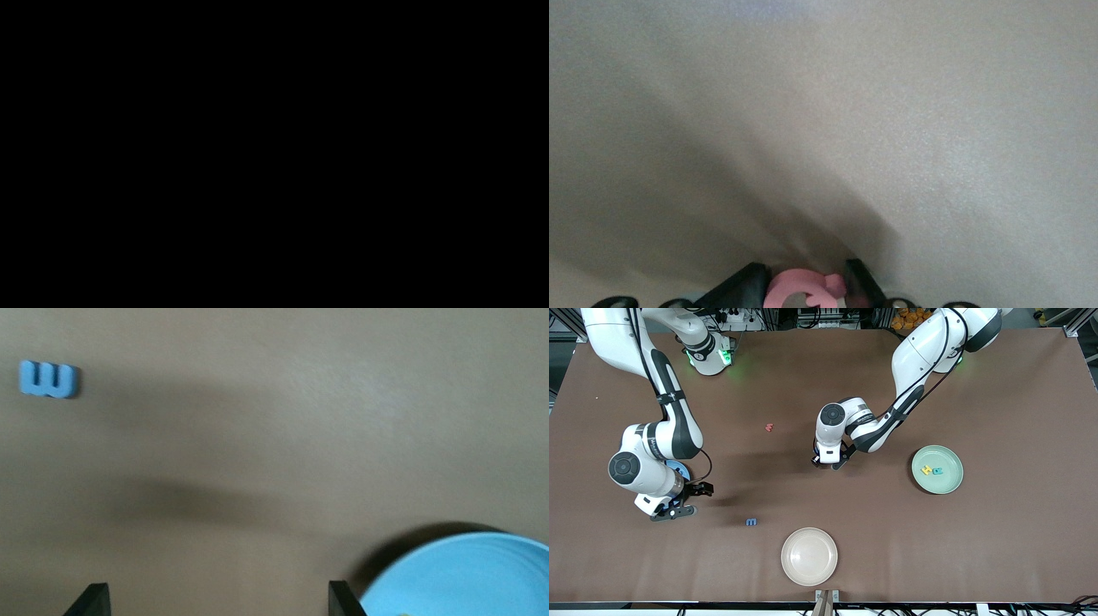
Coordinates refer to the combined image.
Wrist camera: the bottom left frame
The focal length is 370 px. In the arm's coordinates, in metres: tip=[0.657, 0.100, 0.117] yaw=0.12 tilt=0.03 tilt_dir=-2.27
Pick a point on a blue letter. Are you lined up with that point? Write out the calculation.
Blue letter: pixel (50, 381)
Spot straight below the gripper: (232, 508)
Gap right in the picture ≈ -0.127 m
Gap up in the picture ≈ 0.097 m
Picture right, in the arm's axes = (cos(yaw), sin(yaw)) = (cos(0.12), sin(0.12)) = (0.993, 0.120)
Picture up, in the arm's axes = (-sin(yaw), cos(yaw)) = (-0.120, 0.993)
Move = gap right × picture right + gap up × picture up = -0.127 × (0.993, 0.120) + 0.097 × (-0.120, 0.993) = (-0.138, 0.081) m
New position = tip + move = (0.657, 0.100) + (-0.138, 0.081) = (0.519, 0.181) m
Distance to move = √((-0.138)² + 0.081²) = 0.160 m
Lined up (within 0.02 m)? 0.160 ≥ 0.02, so no
